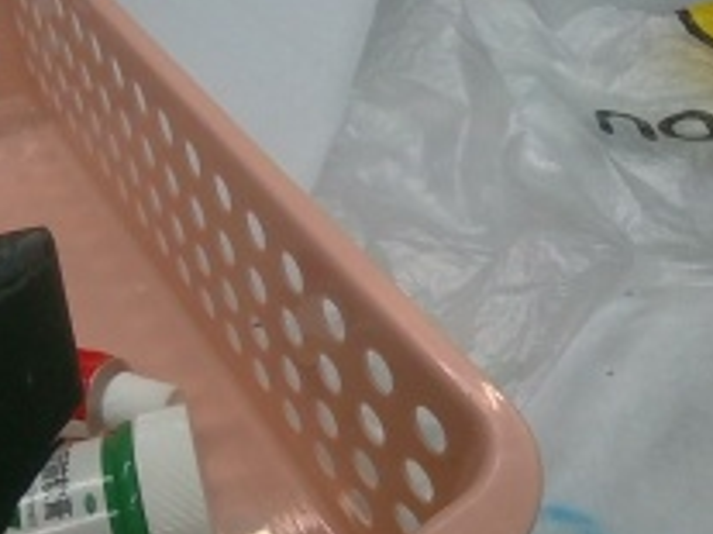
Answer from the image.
From the camera, how far is the bottle at [111, 532], in centimeters? Round it.
15

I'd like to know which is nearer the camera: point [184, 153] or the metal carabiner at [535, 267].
not in the image

